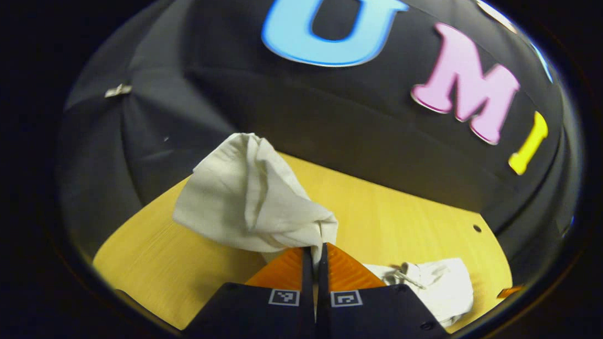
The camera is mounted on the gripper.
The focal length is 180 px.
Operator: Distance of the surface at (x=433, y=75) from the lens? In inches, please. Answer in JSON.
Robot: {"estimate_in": 8.8}
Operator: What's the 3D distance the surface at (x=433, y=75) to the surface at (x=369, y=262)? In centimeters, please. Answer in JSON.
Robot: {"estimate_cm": 43.6}
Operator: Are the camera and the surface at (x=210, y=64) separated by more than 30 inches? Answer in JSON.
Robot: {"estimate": false}
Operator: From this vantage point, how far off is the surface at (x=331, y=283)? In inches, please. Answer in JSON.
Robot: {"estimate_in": 2.9}
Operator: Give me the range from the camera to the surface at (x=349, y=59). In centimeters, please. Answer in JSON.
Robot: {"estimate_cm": 26.5}
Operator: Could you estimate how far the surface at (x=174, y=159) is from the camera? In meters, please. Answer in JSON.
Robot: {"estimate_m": 0.487}
